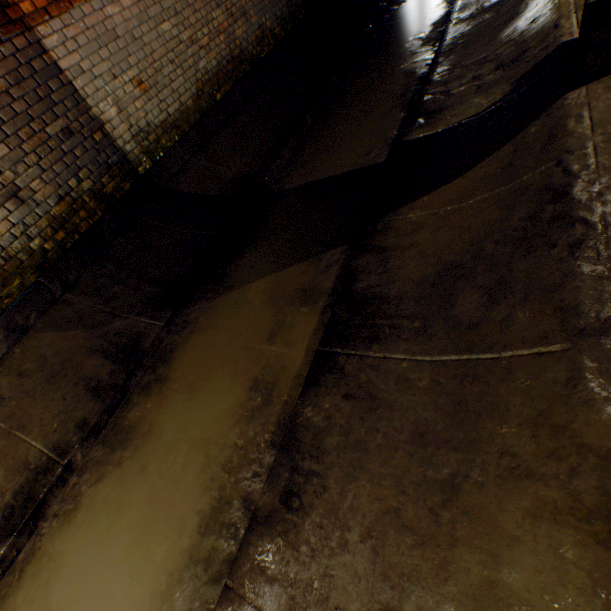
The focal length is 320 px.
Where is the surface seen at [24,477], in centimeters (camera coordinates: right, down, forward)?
(-213, 130, 237)

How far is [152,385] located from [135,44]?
14.0ft

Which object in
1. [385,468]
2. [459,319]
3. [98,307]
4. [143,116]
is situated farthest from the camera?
[143,116]

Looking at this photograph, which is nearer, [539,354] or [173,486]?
[539,354]

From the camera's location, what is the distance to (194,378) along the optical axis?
2.53m

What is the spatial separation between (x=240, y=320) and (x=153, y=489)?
1335 millimetres

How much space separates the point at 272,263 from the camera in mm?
3084

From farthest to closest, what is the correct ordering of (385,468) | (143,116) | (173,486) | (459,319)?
1. (143,116)
2. (173,486)
3. (459,319)
4. (385,468)

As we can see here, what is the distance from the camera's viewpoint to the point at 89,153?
3.64 metres

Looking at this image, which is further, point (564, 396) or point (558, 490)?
point (564, 396)

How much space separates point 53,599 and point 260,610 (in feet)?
4.80

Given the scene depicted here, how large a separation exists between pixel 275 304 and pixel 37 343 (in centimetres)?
241

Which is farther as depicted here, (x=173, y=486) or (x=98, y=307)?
(x=98, y=307)

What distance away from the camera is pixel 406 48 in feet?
17.5

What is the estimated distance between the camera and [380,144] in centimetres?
369

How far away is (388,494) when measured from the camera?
138 centimetres

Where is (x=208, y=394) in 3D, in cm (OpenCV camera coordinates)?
(-73, 67, 237)

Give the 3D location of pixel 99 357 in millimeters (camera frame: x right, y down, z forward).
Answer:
(-1923, 489, 2938)

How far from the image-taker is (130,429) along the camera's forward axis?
8.05ft

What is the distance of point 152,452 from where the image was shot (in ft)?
7.34

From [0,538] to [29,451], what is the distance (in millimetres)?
582

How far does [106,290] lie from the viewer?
342 cm

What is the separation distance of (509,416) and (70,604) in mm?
2550
